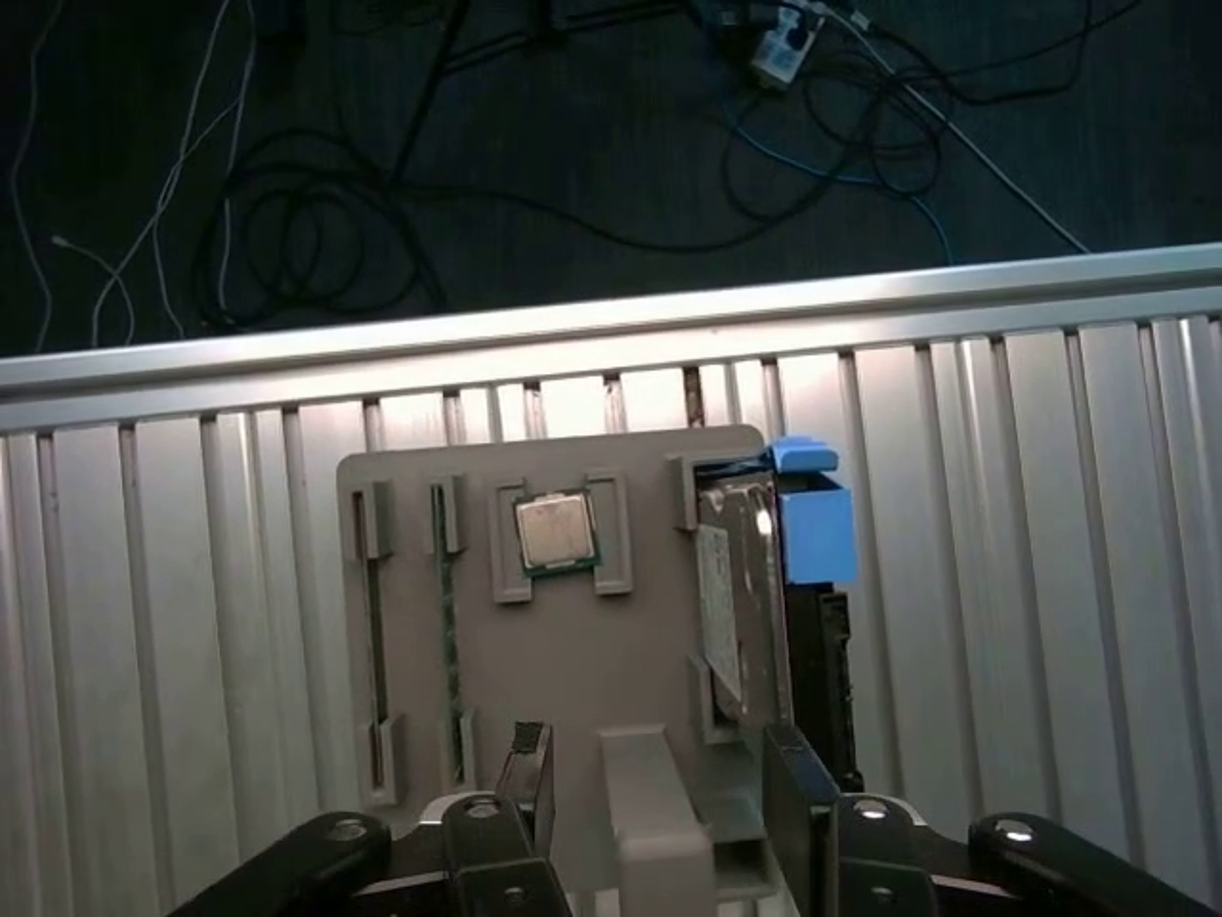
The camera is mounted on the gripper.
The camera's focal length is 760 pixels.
how wide would u say the processor chip is
around 0.03 metres
How far is the processor chip from where the picture was taken?
around 0.35 metres
